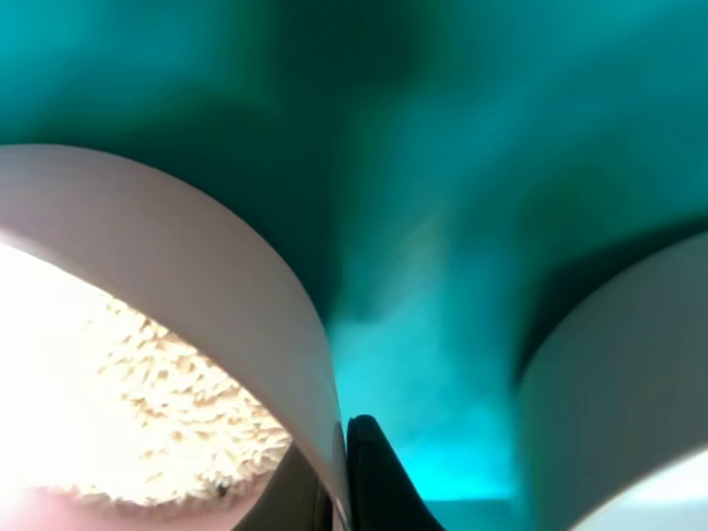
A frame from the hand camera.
- Range to the rice dish located at x=92, y=235?
- Approx. 2.4 in.
- Does the surface at x=611, y=397 lie beyond 2 in of the camera? (yes/no)
- Yes.
- Checking: how far is the rice dish located at x=92, y=235 from the surface at x=447, y=49?
- Approx. 2.4 in.
- Work out how far the surface at x=497, y=474 is from the camera's viewpoint.
- Approx. 5.5 in.
- depth check: the surface at x=456, y=25 beyond the surface at x=421, y=295? (yes/no)
- No.
- what's the real distance the surface at x=497, y=474 to the surface at x=421, y=295
- Approx. 2.8 in.
- What's the depth of the surface at x=447, y=49 in this frame?
- Approx. 3.1 in.
